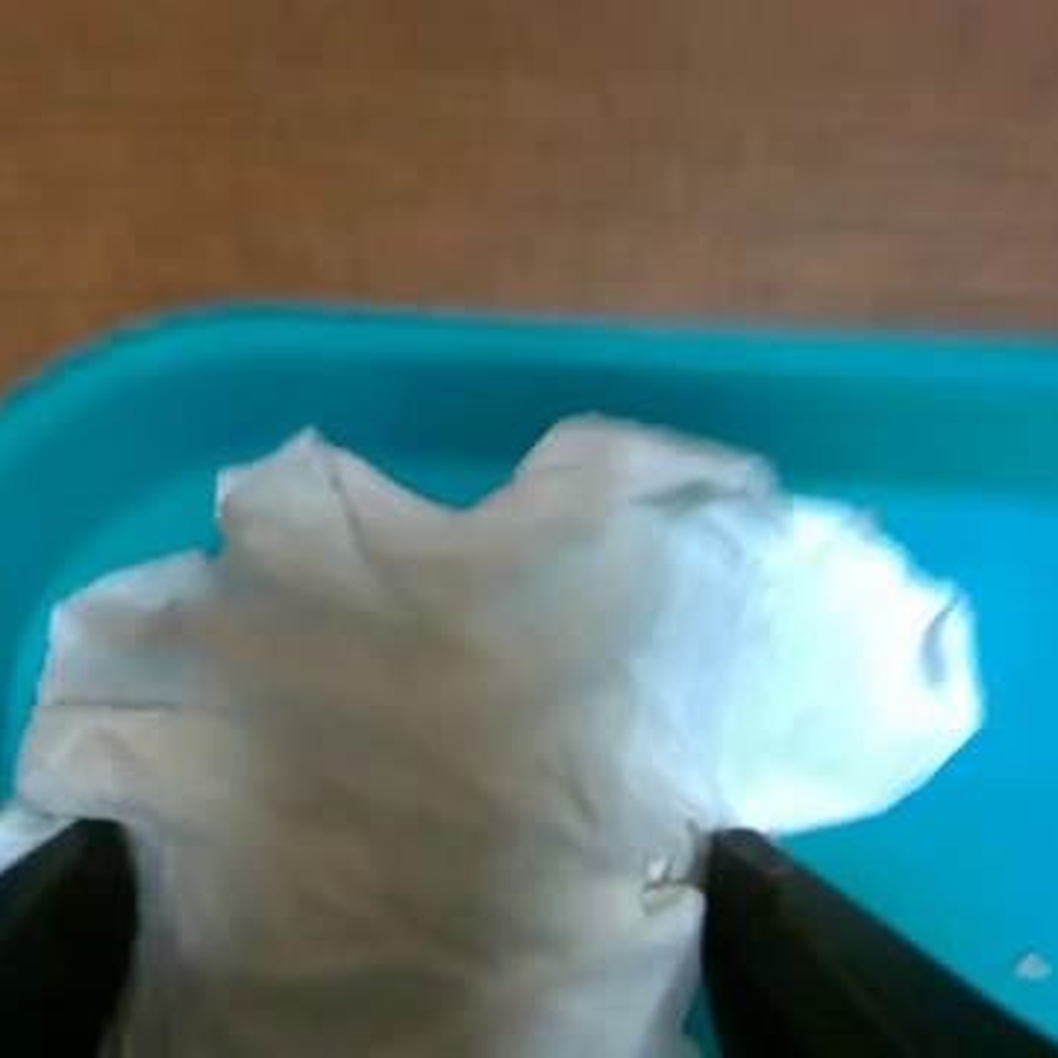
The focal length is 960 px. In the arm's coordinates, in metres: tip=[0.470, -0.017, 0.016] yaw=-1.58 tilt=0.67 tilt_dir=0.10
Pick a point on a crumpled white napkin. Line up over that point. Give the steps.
Crumpled white napkin: pixel (477, 677)
Going straight down, the gripper lands at: (410, 869)
Gap right in the picture: about 0.007 m
Gap up in the picture: about 0.018 m
Picture right, in the arm's axes = (cos(yaw), sin(yaw)) = (cos(-1.58), sin(-1.58)) = (-0.009, -1.000)
Picture up, in the arm's axes = (-sin(yaw), cos(yaw)) = (1.000, -0.009)
Move = gap right * picture right + gap up * picture up = 0.007 * (-0.009, -1.000) + 0.018 * (1.000, -0.009) = (0.018, -0.007) m
New position = tip + move = (0.470, -0.017) + (0.018, -0.007) = (0.488, -0.024) m
Length of the move = sqrt(0.018^2 + (-0.007)^2) = 0.019 m
Lined up to begin with (within 0.02 m)? 0.019 < 0.02, so yes
